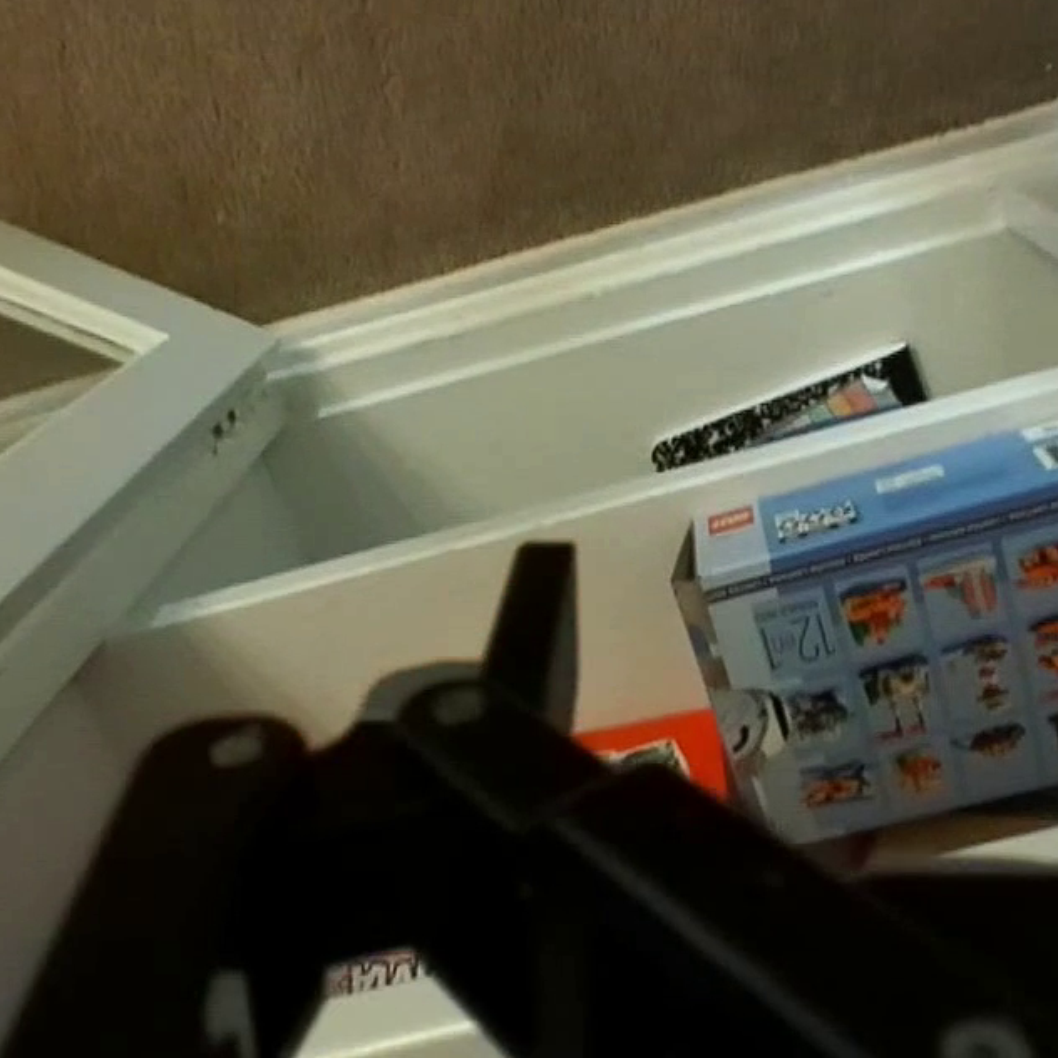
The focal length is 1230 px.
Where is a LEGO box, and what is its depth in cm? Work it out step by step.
Position in the image: (980, 638)
Opposite edges: (906, 455), (996, 798)
Size in the image = sqrt((996 - 906)**2 + (798 - 455)**2) = 355 px
Real size ~ 15.2 cm
Depth = focal length * real size / size in the image = 1230 * 15.2 / 355 = 52.7 cm
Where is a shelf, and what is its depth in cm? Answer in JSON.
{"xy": [310, 630], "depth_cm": 56.4}
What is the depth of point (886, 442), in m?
0.540
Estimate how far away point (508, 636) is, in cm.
13.1
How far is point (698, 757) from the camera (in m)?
0.546
